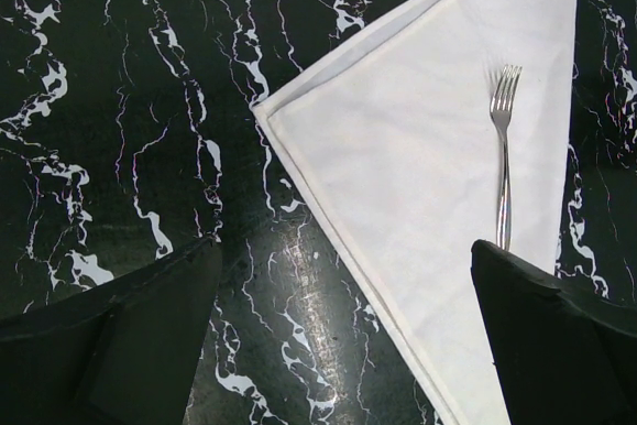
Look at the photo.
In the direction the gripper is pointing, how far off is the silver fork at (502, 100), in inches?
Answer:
About 11.2 in, forward only.
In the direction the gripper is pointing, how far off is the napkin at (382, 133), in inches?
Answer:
About 8.7 in, forward only.
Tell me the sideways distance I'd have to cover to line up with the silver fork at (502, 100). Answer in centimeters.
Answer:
From here, 15.7 cm to the right.
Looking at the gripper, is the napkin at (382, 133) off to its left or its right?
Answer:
For the napkin at (382, 133), it's right.
